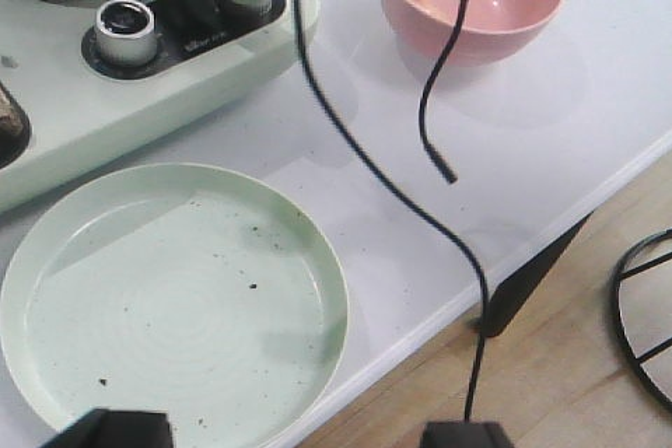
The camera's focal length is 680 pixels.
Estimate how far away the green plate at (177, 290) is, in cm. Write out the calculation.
Physical size ≈ 18.2 cm
Opposite edges: (13, 260), (338, 360)
Apparent size = √((338 - 13)² + (360 - 260)²) = 340 px
Depth = focal length · physical size / apparent size = 680 · 18.2 / 340 = 36.4 cm
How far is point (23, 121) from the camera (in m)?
0.363
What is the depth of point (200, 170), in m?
0.413
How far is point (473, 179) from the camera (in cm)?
46.7
